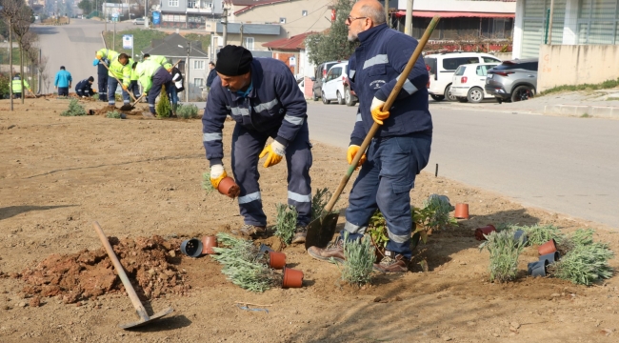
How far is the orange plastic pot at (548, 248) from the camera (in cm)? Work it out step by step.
Edges: (537, 249), (556, 244)
True size ≈ 13.3 cm
Apparent size = √((556 − 537)² + (249 − 244)²) = 20 px
Focal length ≈ 750 px
Depth = focal length × true size / apparent size = 750 × 13.3 / 20 = 498.8 cm
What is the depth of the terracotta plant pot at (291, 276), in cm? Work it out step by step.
Edges: (282, 277), (303, 277)
True size ≈ 13.1 cm
Apparent size = 303 − 282 = 21 px
Depth = focal length × true size / apparent size = 750 × 13.1 / 21 = 467.9 cm
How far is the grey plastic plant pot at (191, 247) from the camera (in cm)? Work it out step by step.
Edges: (180, 247), (202, 247)
True size ≈ 16.1 cm
Apparent size = 202 − 180 = 22 px
Depth = focal length × true size / apparent size = 750 × 16.1 / 22 = 548.9 cm
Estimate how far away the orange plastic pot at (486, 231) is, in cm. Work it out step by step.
Edges: (474, 236), (496, 229)
True size ≈ 17.9 cm
Apparent size = √((496 − 474)² + (236 − 229)²) = 23 px
Depth = focal length × true size / apparent size = 750 × 17.9 / 23 = 583.7 cm
